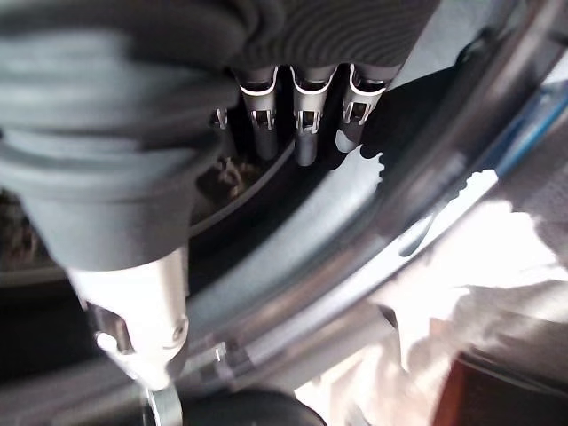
- Quick check: how far is the spot at pixel column 529, row 133 from the spot at pixel column 149, row 324? Measure in cm.
- It's about 16.1 cm.
- Which of the spot at pixel column 509, row 96 and the spot at pixel column 111, row 274 is at the greater distance from the camera?
- Farther: the spot at pixel column 509, row 96
- I'd like to know the distance between the spot at pixel column 111, row 274 and the spot at pixel column 310, row 138. Measure in cm.
- I get 9.9 cm.
- Quick one: the spot at pixel column 149, row 324 nearer the lens than the spot at pixel column 529, row 133? Yes or no?
- Yes
- Please compute the straight-line distance between the spot at pixel column 453, row 197 and the spot at pixel column 223, row 17. Measure in cm.
- I'd say 12.6 cm.
- Please report the distance between the lens and the spot at pixel column 453, row 197. Measure in cm.
- Somewhere near 13.0 cm.
- Which is further off, the spot at pixel column 310, row 138 or the spot at pixel column 223, row 17?
- The spot at pixel column 310, row 138 is deeper.
